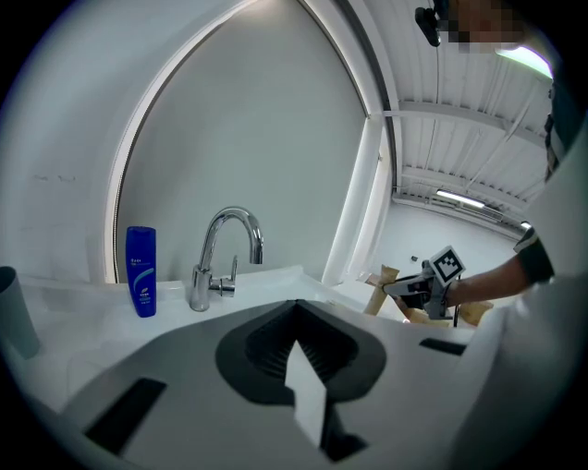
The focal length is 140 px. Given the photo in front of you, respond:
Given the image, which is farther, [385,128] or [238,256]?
[385,128]

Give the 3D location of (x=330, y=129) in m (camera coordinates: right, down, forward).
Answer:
(0.252, -0.732, 0.811)

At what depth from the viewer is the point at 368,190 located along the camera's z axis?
129.1 cm

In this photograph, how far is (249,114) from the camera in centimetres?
40.6

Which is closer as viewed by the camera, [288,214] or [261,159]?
[261,159]

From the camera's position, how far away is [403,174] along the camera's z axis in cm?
234.9

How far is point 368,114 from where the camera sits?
1190 millimetres

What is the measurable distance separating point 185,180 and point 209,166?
8.8 cm

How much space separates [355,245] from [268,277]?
1147mm

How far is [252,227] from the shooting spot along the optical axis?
20.8 centimetres

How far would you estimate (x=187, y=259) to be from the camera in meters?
0.398

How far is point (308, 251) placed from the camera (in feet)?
3.351

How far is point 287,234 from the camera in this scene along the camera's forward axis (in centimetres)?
77.9

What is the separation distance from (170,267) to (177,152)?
0.351 meters

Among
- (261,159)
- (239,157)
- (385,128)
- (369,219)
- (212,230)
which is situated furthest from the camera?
(369,219)

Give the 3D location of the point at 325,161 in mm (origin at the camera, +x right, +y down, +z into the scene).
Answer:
(218, -507, 872)

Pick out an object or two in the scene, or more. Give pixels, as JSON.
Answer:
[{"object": "grey cup", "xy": [13, 311]}]

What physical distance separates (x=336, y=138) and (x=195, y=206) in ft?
3.376
